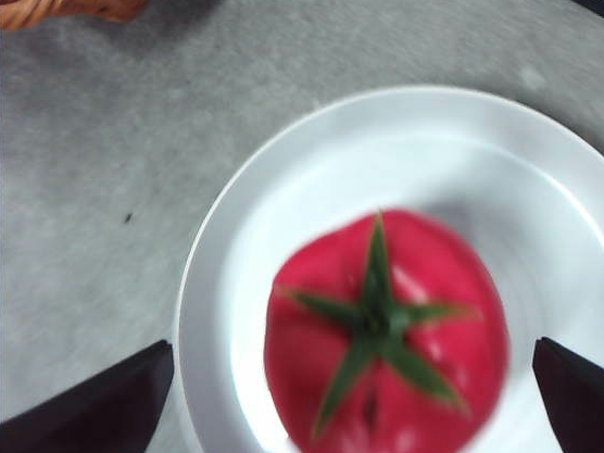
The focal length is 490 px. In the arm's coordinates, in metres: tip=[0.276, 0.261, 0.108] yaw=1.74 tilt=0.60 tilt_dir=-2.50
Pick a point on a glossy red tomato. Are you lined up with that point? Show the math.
Glossy red tomato: pixel (386, 339)
Going straight down, the gripper lands at: (368, 352)
Offset right in the picture ≈ 0.005 m
Offset up in the picture ≈ 0.003 m
Picture right, in the arm's axes = (cos(yaw), sin(yaw)) = (cos(1.74), sin(1.74)) = (-0.168, 0.986)
Picture up, in the arm's axes = (-sin(yaw), cos(yaw)) = (-0.986, -0.168)
Move = offset right × picture right + offset up × picture up = 0.005 × (-0.168, 0.986) + 0.003 × (-0.986, -0.168) = (-0.004, 0.004) m
Goal = tip + move = (0.276, 0.261) + (-0.004, 0.004) = (0.272, 0.265) m
Distance to move = √((-0.004)² + 0.004²) = 0.006 m
Lined up (within 0.02 m)? 0.006 < 0.02, so yes
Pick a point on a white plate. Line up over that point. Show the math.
White plate: pixel (268, 196)
Going straight down, the gripper lands at: (368, 352)
Offset right in the picture ≈ -0.057 m
Offset up in the picture ≈ 0.059 m
Picture right, in the arm's axes = (cos(yaw), sin(yaw)) = (cos(1.74), sin(1.74)) = (-0.168, 0.986)
Picture up, in the arm's axes = (-sin(yaw), cos(yaw)) = (-0.986, -0.168)
Move = offset right × picture right + offset up × picture up = -0.057 × (-0.168, 0.986) + 0.059 × (-0.986, -0.168) = (-0.049, -0.066) m
Goal = tip + move = (0.276, 0.261) + (-0.049, -0.066) = (0.227, 0.195) m
Distance to move = √((-0.049)² + (-0.066)²) = 0.082 m
Already lined up (within 0.02 m)? 0.082 ≥ 0.02, so no
